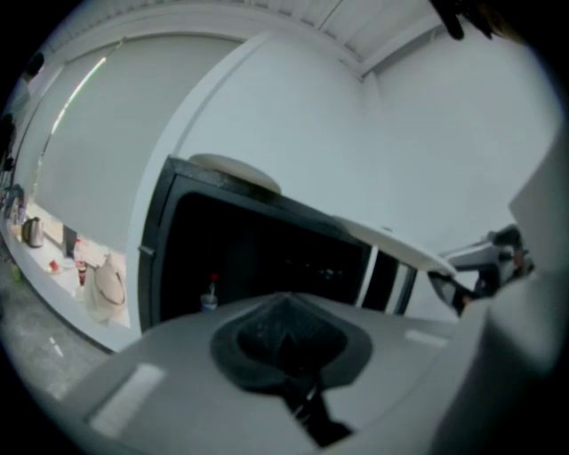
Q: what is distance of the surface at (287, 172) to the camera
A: 55.8 centimetres
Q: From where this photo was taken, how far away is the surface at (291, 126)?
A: 55.7 centimetres
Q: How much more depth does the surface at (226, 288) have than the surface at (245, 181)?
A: 27.0 centimetres
